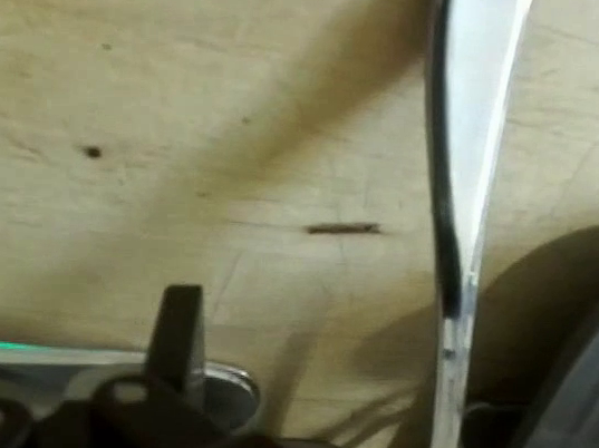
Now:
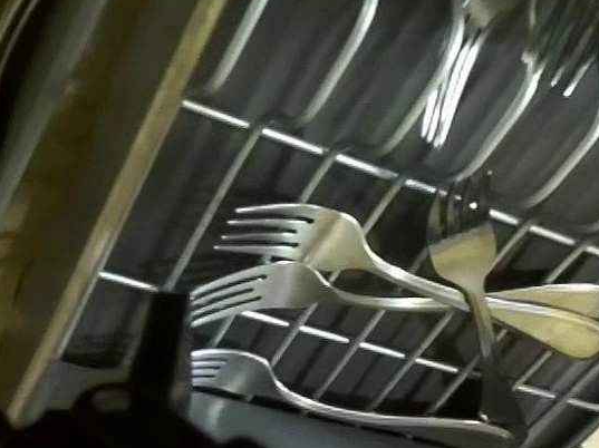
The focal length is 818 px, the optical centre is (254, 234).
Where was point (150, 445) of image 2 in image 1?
on the gripper
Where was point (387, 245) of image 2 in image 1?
out of view
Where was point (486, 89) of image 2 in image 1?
out of view
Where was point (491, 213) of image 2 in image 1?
out of view
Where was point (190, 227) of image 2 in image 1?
out of view
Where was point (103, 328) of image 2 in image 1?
out of view
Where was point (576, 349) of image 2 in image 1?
out of view
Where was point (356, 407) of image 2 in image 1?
out of view
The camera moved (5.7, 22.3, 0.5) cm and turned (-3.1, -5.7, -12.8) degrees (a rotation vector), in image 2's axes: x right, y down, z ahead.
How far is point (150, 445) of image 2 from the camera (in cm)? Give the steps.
Same point in image 1: it moves with the camera, so can't triangulate
Estimated depth: about 10.4 cm
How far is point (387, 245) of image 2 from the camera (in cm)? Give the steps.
Same point in image 1: out of view, so can't triangulate
Estimated depth: about 32.7 cm
